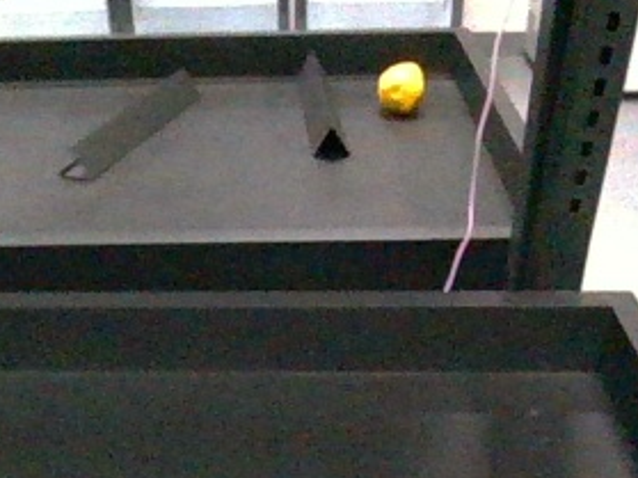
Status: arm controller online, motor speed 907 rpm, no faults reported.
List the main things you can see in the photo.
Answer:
Dark shelves, two long dark angular pieces, a round yellow object, a thin pinkish cord, a post with slots
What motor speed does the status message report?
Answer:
907 rpm
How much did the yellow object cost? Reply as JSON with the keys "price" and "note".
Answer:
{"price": null, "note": "The price can't be told from the photo."}
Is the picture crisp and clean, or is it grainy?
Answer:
It is grainy and a bit soft, with visible noise in the dark areas.
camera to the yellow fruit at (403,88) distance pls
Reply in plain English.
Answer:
The yellow fruit at (403,88) appears at a camera distance of 140.2 cm.
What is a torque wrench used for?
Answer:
It is used to tighten a bolt or nut to a set torque.
